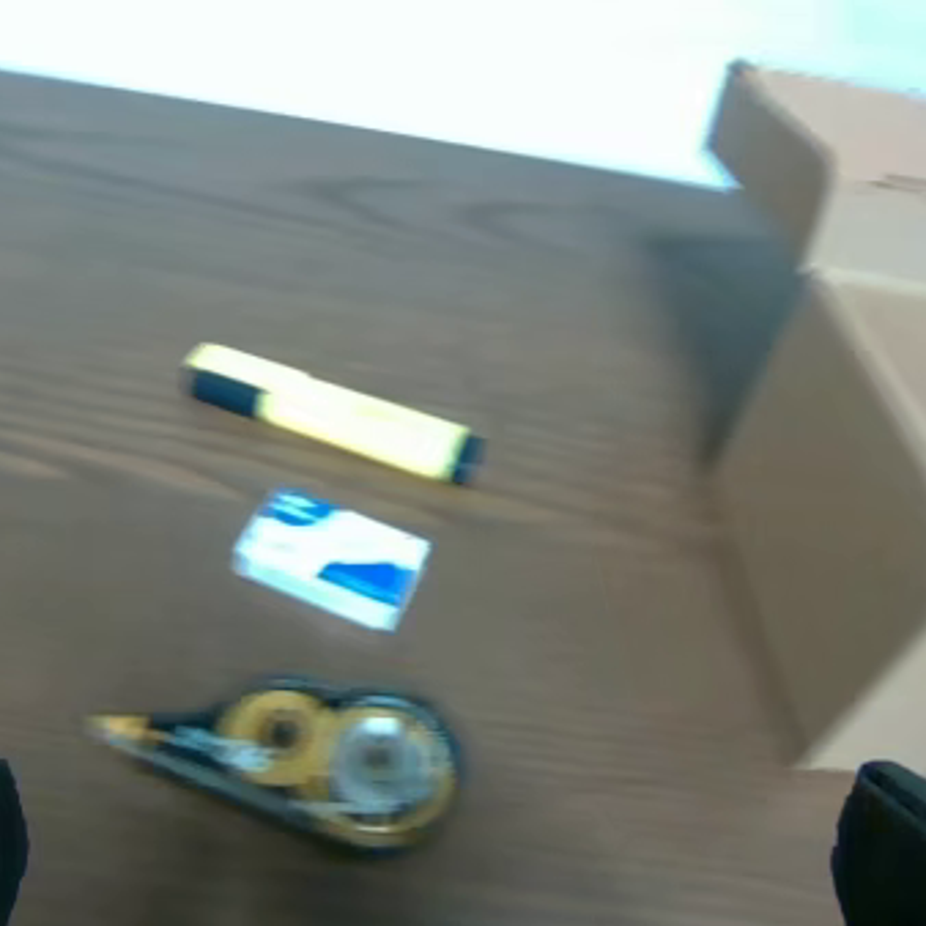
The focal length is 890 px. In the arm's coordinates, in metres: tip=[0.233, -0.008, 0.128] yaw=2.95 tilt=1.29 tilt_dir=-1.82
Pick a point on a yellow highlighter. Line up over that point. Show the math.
Yellow highlighter: at (247, 384)
Going straight down, the gripper lands: below the picture
Error right in the picture: about -0.045 m
Error up in the picture: about 0.233 m
Picture right, in the arm's axes = (cos(yaw), sin(yaw)) = (cos(2.95), sin(2.95)) = (-0.982, 0.190)
Picture up, in the arm's axes = (-sin(yaw), cos(yaw)) = (-0.190, -0.982)
Move = error right * picture right + error up * picture up = -0.045 * (-0.982, 0.190) + 0.233 * (-0.190, -0.982) = (0.000, -0.237) m
New position = tip + move = (0.233, -0.008) + (0.000, -0.237) = (0.233, -0.245) m
Length of the move = sqrt(0.000^2 + (-0.237)^2) = 0.237 m
Lined up to begin with (within 0.02 m)? 0.237 >= 0.02, so no
